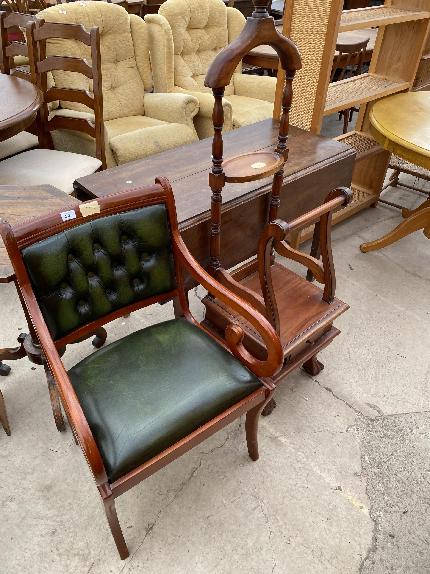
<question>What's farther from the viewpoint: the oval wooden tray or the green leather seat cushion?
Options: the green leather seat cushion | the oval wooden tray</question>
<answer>the oval wooden tray</answer>
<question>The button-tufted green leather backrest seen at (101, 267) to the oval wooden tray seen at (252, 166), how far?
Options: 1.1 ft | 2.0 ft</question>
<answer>2.0 ft</answer>
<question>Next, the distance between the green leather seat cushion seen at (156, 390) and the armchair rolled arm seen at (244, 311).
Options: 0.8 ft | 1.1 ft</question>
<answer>1.1 ft</answer>
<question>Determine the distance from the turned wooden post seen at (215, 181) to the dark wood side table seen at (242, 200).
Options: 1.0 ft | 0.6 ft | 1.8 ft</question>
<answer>1.0 ft</answer>
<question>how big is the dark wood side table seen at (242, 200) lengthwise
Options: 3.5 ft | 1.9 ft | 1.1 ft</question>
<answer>3.5 ft</answer>
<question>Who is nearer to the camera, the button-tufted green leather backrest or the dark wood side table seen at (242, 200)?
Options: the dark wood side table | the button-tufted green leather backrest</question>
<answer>the button-tufted green leather backrest</answer>
